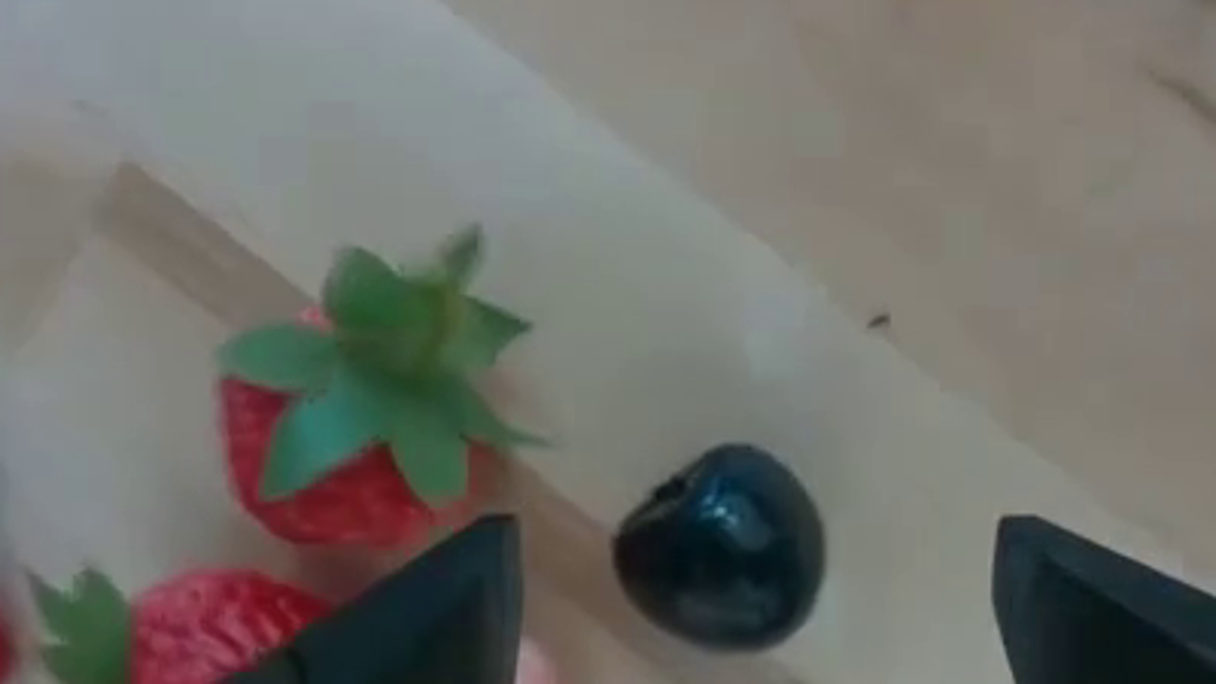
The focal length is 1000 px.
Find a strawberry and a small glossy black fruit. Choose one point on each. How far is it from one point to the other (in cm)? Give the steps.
Strawberry: pixel (363, 427), depth ≈ 11.2 cm
Small glossy black fruit: pixel (718, 545), depth ≈ 11.7 cm
Difference in the image plane ≈ 4.3 cm
Depth difference = 11.7 - 11.2 = 0.5 cm
Distance = √(difference in the image plane² + depth difference²) = √(4.3² + 0.5²) = 4.3 cm
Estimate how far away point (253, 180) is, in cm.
13.9
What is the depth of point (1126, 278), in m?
0.122
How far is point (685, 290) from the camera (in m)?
0.131
